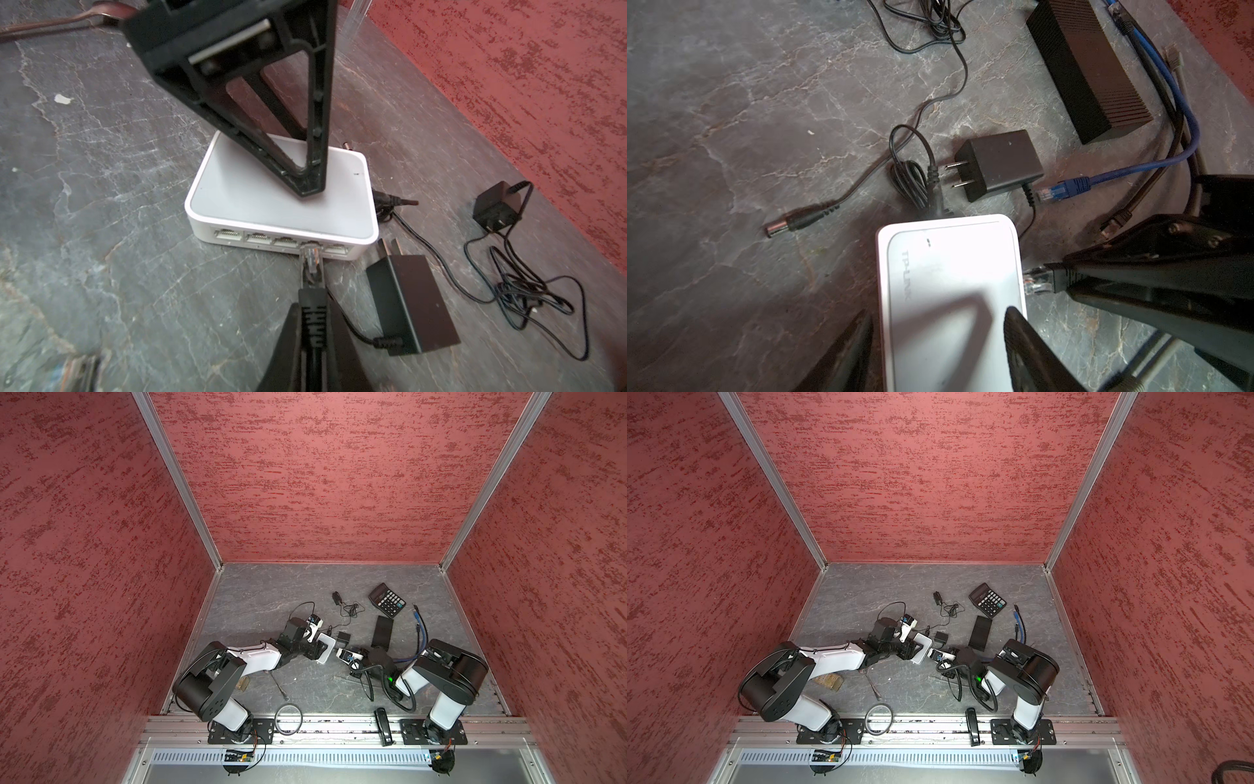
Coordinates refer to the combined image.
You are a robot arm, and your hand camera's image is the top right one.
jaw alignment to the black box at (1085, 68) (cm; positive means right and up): (13.6, 9.3)
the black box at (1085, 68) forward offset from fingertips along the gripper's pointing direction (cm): 16.4
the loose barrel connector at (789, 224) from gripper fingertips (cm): 8.7
